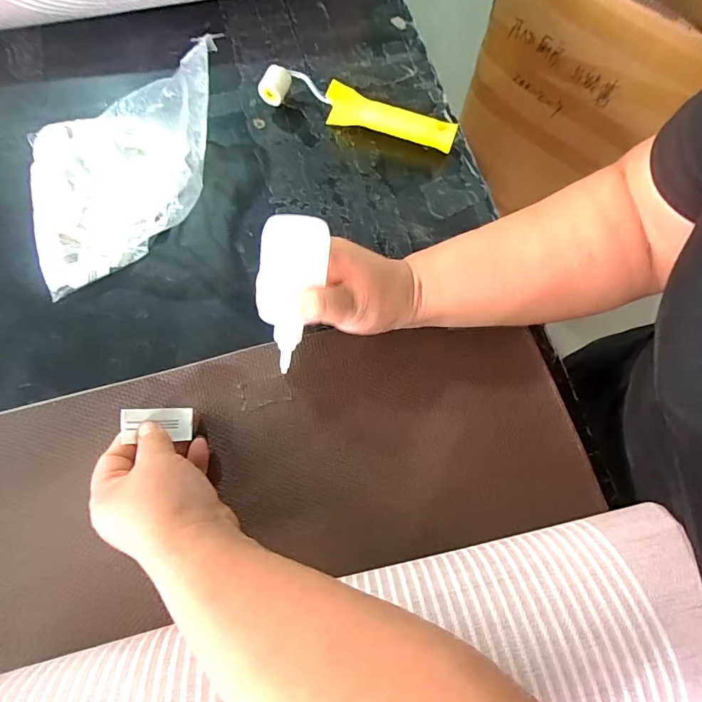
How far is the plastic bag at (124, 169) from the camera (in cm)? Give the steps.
Edges: (218, 37), (54, 301)
Actual size ≈ 28.5 cm
Size in the image = √((218 − 54)² + (301 − 37)²) = 311 px
Focal length ≈ 430 px
Depth = focal length × actual size ÷ size in the image = 430 × 28.5 ÷ 311 = 39.4 cm
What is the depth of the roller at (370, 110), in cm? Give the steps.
Edges: (261, 79), (453, 142)
Actual size ≈ 20.6 cm
Size in the image = √((453 − 261)² + (142 − 79)²) = 202 px
Depth = focal length × actual size ÷ size in the image = 430 × 20.6 ÷ 202 = 43.9 cm
